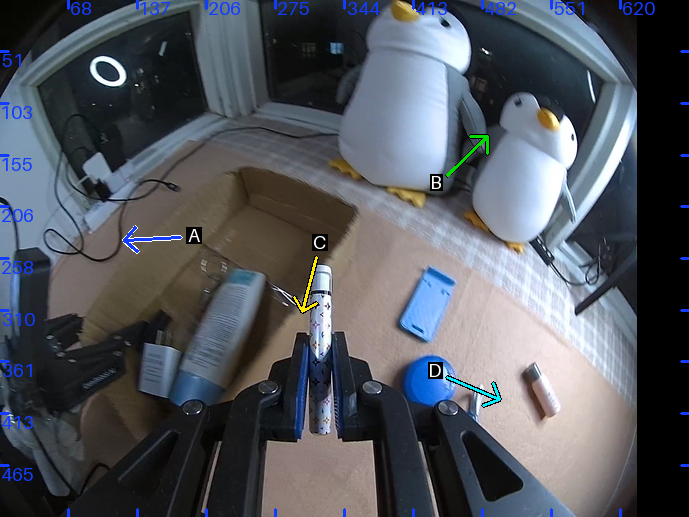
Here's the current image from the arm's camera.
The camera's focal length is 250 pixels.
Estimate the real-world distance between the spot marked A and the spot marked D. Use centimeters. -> It's about 51.9 cm.
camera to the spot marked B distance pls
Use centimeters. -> Approximately 21.3 cm.
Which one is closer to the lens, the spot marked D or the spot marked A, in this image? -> It looks like the spot marked D is nearer.
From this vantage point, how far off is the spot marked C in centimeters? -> 17.1 cm or so.
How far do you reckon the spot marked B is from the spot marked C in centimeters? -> 29.6 cm
